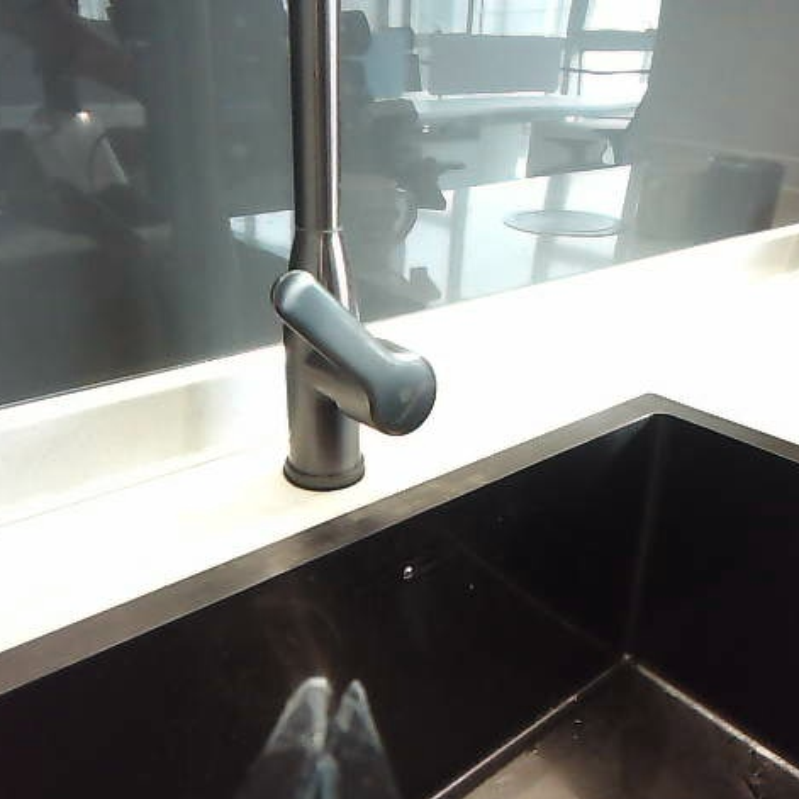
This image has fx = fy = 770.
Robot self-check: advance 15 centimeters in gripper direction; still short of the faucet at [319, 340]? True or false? true
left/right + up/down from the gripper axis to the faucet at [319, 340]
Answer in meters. left: 0.031 meters, down: 0.053 meters
